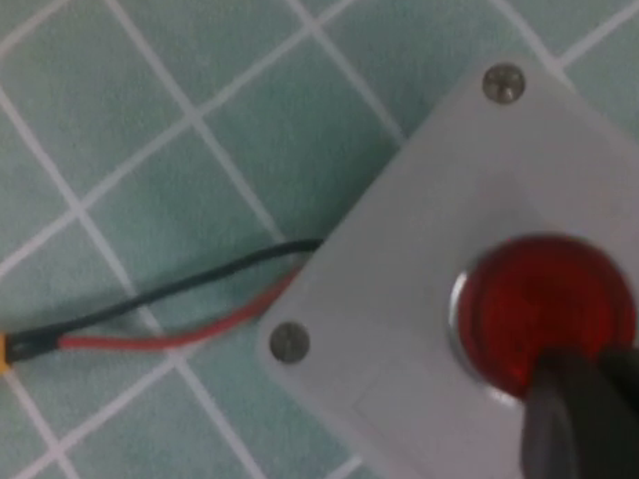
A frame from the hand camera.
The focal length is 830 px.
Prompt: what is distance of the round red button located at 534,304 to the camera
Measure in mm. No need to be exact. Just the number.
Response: 132

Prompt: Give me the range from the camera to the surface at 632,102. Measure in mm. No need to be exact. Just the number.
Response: 217

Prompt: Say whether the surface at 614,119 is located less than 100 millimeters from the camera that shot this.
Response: No

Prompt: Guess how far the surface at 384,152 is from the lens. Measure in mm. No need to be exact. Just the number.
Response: 221

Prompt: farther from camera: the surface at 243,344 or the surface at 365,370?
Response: surface at 243,344

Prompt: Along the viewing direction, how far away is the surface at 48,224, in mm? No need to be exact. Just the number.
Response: 225

